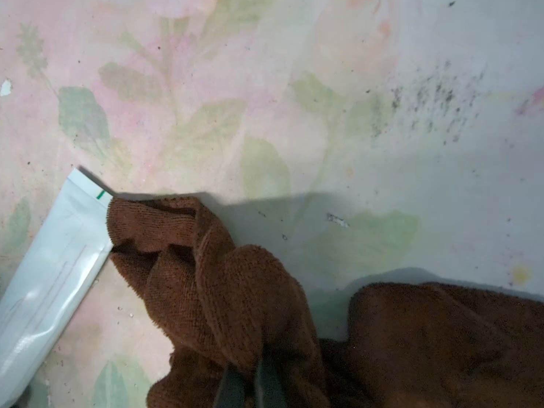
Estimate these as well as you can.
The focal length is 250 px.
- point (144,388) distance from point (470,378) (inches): 6.6
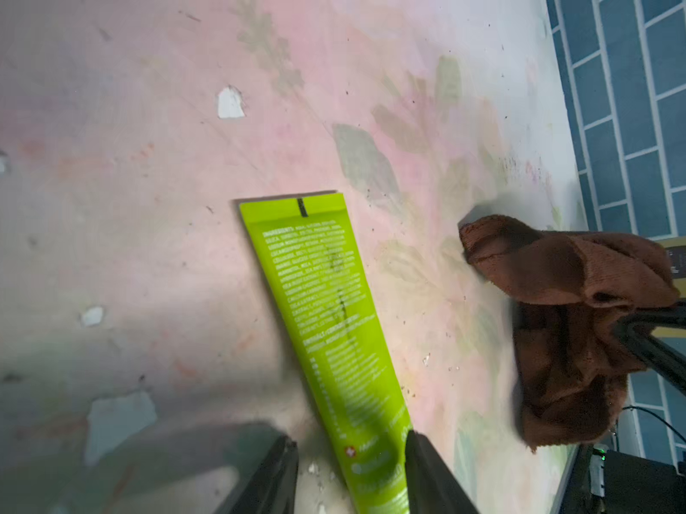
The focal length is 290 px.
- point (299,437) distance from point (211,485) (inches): 1.1
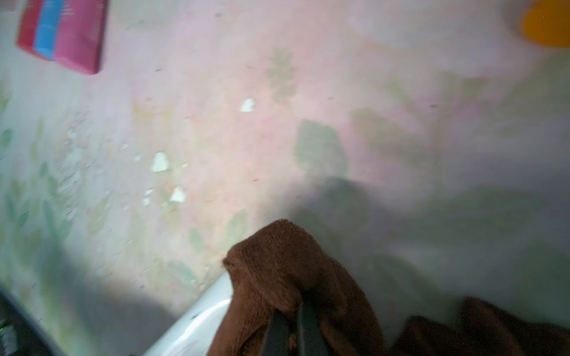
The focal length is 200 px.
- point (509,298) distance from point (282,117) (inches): 5.9
